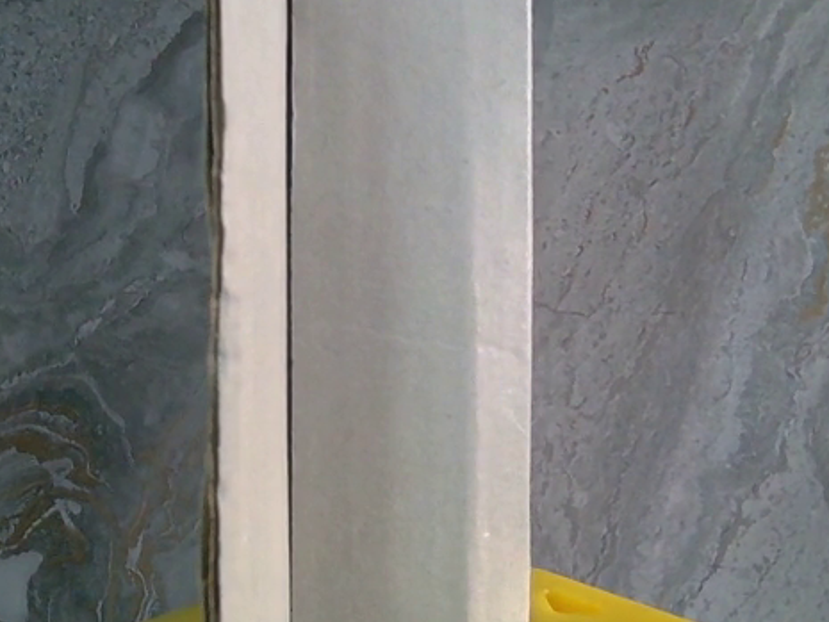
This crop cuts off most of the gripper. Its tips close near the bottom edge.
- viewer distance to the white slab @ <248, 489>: 2 inches
